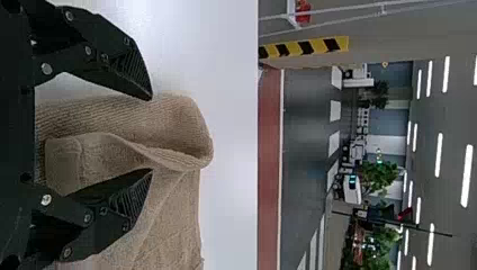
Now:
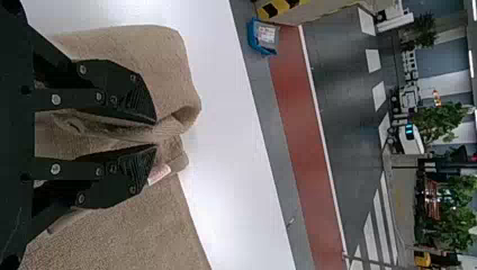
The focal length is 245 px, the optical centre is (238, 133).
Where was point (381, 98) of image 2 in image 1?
[335, 146]
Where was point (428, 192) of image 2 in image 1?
[356, 238]
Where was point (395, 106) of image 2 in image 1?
[344, 154]
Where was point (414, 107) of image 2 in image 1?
[360, 159]
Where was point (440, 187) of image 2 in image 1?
[367, 234]
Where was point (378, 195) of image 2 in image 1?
[316, 235]
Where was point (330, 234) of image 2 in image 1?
out of view
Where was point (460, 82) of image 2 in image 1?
[399, 146]
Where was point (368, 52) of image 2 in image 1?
[332, 103]
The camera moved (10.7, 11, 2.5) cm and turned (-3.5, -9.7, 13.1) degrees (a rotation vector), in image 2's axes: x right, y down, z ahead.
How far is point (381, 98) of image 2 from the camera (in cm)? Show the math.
Same point in image 1: (335, 146)
Lens distortion: small
Corrected for the turn = (335, 146) rotated by (3.5, 9.7, -13.1) degrees = (385, 102)
Shift in x = 385 - 381 = 4 px, too small to triangulate
Estimated depth ≈ 670.8 cm
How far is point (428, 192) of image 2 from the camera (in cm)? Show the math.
Same point in image 1: (356, 238)
Lens distortion: small
Corrected for the turn = (356, 238) rotated by (3.5, 9.7, -13.1) degrees = (430, 195)
Shift in y = 195 - 192 = 3 px, too small to triangulate
Estimated depth ≈ 894.9 cm
